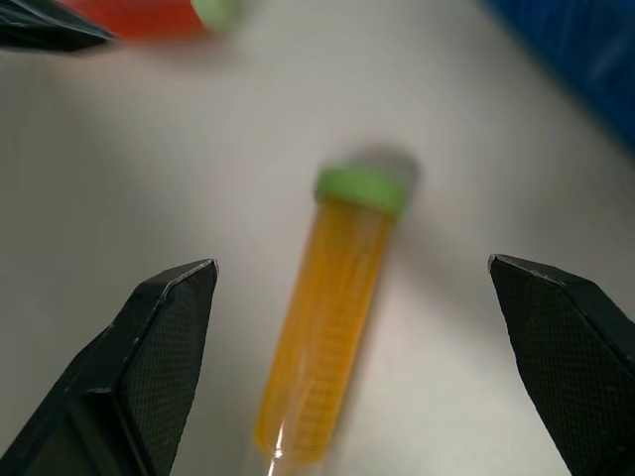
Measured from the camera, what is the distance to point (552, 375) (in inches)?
2.90

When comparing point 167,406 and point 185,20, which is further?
point 185,20

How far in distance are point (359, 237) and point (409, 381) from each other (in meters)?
0.06

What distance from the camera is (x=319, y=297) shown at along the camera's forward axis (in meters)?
0.15

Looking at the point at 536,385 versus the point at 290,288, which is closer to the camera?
the point at 536,385

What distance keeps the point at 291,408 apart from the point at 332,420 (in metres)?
0.02

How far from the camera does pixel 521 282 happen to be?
8.5cm

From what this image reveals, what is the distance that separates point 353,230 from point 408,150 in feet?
0.15

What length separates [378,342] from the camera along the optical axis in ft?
0.51

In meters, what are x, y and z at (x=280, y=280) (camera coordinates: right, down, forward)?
(-0.013, 0.018, 0.166)

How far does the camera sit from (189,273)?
8.3cm

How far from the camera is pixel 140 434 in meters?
0.06

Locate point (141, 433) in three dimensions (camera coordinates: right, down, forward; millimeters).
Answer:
(-27, 31, 60)

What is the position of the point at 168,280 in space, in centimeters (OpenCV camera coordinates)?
(-2.8, 0.8, 7.6)

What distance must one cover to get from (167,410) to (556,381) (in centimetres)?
7.1

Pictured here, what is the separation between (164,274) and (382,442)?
0.375ft

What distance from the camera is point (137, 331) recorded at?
6.3cm

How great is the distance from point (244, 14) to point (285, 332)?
15.9cm

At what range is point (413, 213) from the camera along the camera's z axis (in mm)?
158

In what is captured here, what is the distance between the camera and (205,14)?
0.18 metres

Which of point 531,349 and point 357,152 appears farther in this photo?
point 357,152
